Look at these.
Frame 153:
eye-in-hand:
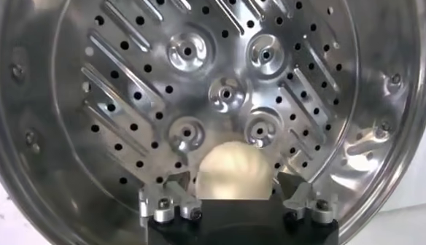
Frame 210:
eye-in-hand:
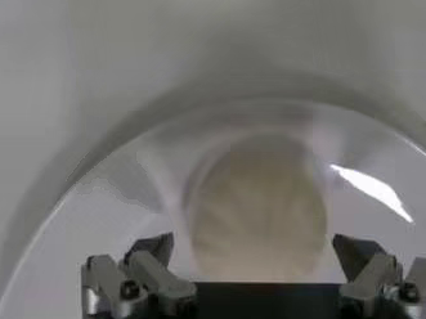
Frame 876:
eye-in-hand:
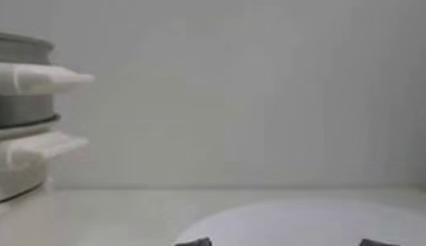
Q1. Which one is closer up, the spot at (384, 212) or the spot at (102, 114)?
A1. the spot at (384, 212)

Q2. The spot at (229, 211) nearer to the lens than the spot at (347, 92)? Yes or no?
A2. yes

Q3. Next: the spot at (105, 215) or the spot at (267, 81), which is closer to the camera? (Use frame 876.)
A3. the spot at (105, 215)

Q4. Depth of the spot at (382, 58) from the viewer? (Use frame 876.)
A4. 688 mm

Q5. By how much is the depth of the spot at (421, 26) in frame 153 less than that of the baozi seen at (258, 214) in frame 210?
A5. 89 mm

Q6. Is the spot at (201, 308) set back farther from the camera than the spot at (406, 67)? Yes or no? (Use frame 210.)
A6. no

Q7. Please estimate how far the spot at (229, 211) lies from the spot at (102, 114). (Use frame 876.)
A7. 327 mm

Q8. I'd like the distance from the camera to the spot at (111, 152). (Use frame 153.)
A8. 224 mm

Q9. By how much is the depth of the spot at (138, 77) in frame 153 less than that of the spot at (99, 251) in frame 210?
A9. 34 mm

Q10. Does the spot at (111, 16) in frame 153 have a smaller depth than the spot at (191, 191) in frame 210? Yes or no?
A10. yes

